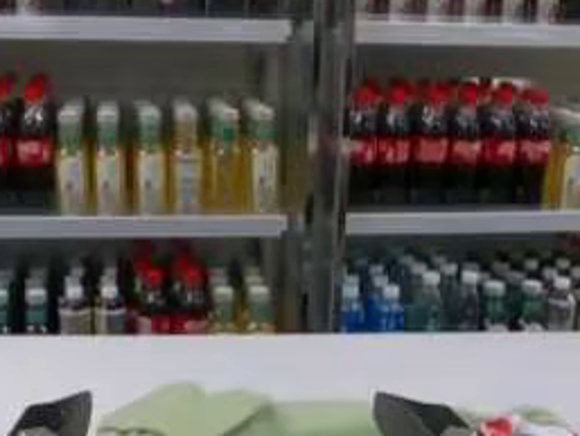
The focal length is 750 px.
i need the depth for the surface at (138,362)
0.53 m.
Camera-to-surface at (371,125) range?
1.46 m.
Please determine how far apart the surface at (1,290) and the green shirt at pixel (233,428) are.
1.10 m.
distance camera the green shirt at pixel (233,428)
0.42 m.
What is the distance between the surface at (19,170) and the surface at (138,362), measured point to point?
0.91 m.
